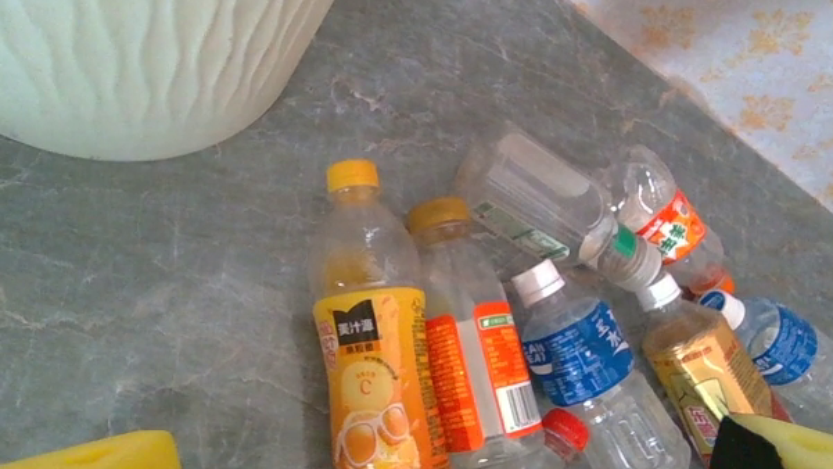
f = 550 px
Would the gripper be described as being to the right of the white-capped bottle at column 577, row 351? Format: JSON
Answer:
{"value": false}
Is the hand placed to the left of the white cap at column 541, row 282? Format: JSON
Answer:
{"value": true}
